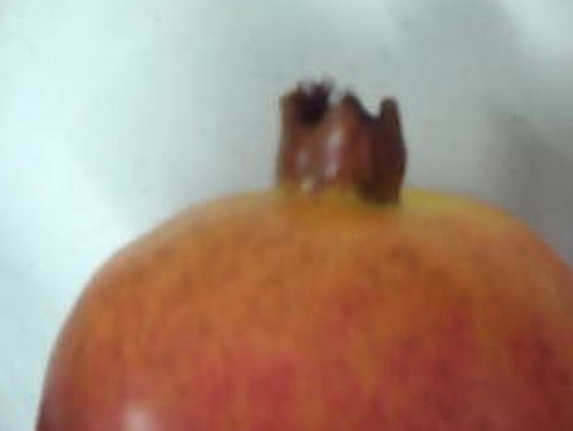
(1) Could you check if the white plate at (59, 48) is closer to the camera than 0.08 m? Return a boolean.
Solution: false
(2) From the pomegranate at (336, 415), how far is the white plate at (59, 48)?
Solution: 0.096 m
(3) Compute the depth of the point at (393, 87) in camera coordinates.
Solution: 0.134 m
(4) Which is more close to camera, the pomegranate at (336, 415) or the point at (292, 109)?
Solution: the pomegranate at (336, 415)
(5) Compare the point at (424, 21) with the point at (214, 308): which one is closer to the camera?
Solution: the point at (214, 308)
